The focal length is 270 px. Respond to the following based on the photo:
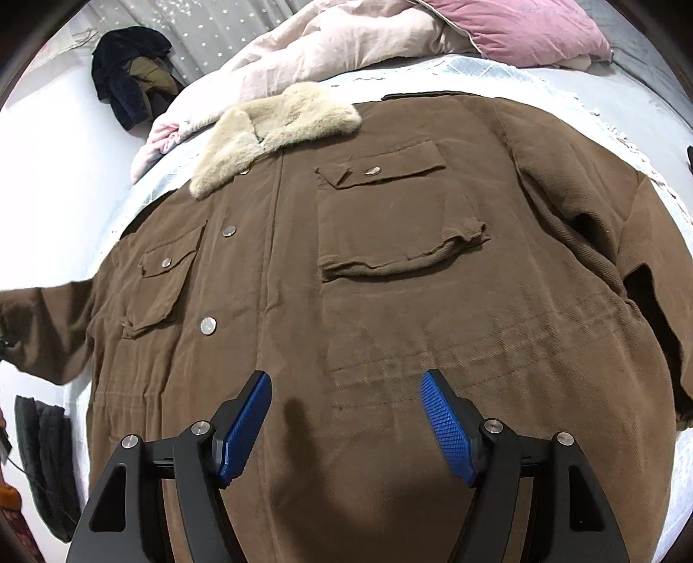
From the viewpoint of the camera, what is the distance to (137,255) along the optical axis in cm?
31.1

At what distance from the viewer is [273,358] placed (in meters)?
0.167

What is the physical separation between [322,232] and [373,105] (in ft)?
0.730

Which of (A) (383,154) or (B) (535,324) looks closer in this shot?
(B) (535,324)

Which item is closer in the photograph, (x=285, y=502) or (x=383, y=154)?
(x=285, y=502)

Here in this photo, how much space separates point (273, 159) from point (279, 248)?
0.155 meters

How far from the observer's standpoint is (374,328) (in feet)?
0.511

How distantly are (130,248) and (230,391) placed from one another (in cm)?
36.6

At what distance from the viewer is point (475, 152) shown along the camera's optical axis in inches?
7.01

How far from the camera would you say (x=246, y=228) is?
242 millimetres

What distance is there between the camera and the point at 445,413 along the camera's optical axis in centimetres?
8.5

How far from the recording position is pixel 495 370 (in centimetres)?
11.8

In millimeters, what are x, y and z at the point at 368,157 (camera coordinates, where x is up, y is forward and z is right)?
(132, 220, 18)

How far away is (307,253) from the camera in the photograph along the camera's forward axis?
198 mm

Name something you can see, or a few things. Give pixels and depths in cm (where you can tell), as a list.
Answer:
- pink pillow [519, 26]
- cream fur collar [277, 129]: 30.4 cm
- pale pink quilt [328, 47]
- large brown jacket [390, 303]: 16.2 cm

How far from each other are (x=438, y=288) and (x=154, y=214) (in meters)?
0.451

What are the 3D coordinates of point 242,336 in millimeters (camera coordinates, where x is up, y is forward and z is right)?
(-27, 188, -79)

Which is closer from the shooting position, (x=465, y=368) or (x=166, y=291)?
(x=465, y=368)
